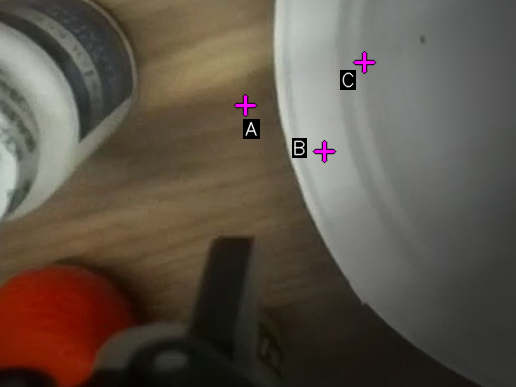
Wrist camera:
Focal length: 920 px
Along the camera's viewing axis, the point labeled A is 257 mm out.
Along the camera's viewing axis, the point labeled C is 236 mm out.
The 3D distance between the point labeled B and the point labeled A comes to 32 mm.
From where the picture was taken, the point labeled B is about 237 mm away.
